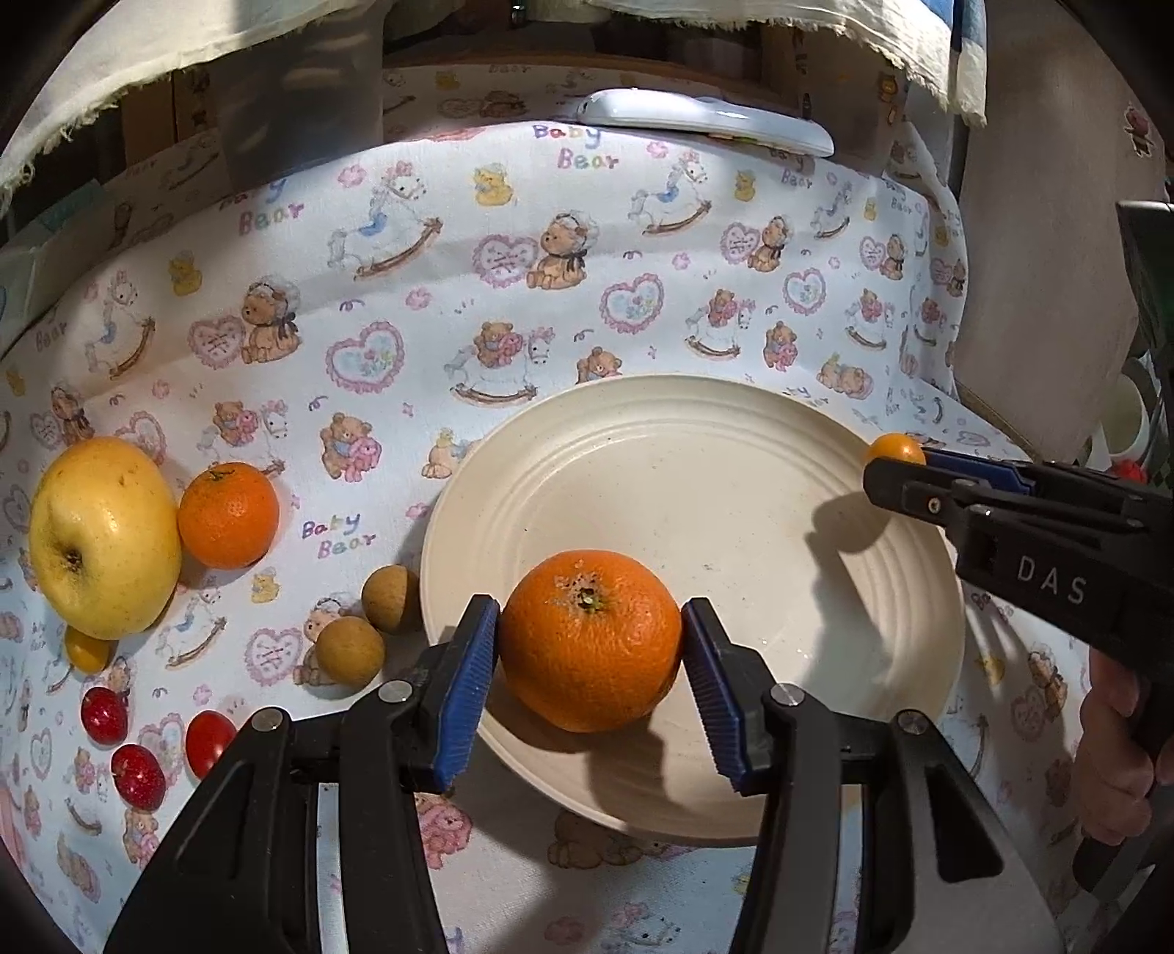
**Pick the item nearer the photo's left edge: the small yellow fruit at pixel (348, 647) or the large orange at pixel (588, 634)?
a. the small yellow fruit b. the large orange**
a.

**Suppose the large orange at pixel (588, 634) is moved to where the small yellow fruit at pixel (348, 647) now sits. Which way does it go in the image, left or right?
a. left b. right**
a.

